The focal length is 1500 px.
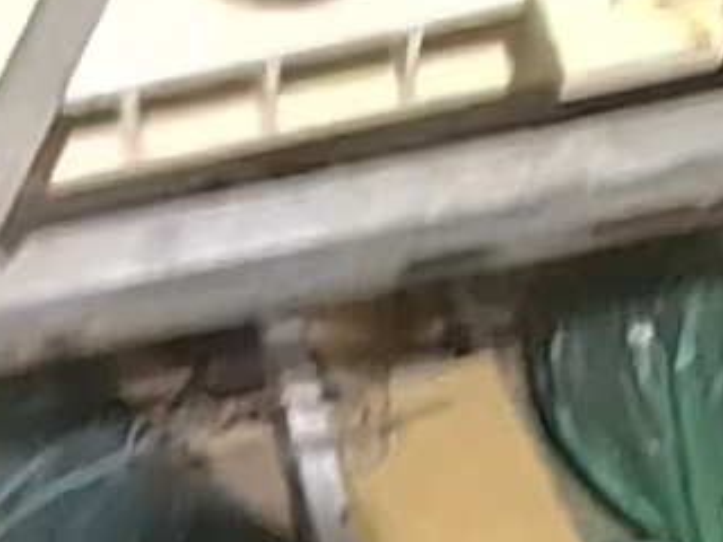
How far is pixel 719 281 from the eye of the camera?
0.719 m

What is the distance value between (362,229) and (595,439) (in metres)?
0.419

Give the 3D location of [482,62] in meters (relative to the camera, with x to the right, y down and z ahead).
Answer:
(0.032, -0.056, 0.414)

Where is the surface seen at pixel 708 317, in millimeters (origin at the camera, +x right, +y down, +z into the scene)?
(161, 22, 720)

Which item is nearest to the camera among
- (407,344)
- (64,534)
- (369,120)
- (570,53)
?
(570,53)

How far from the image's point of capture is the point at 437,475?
78.8cm

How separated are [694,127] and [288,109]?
108mm

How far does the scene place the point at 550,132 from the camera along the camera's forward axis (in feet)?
1.341

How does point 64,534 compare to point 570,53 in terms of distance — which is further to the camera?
point 64,534

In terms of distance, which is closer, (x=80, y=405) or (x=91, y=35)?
(x=91, y=35)

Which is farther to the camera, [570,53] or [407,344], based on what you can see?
[407,344]

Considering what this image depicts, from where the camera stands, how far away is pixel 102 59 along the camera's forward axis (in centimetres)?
37.3

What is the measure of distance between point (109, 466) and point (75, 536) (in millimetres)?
40

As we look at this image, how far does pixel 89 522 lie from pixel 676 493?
0.965ft

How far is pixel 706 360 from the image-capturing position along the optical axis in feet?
2.359

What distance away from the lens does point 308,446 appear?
2.319 feet

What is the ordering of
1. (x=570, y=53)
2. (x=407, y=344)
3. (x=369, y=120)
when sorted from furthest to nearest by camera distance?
(x=407, y=344), (x=369, y=120), (x=570, y=53)

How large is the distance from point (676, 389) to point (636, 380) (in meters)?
0.025

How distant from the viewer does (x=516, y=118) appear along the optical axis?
41.3cm

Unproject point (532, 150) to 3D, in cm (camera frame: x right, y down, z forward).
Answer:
(4.5, -3.2, 40.8)

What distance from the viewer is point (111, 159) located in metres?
0.400

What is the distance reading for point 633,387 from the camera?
0.754 metres

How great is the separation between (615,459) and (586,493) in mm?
52
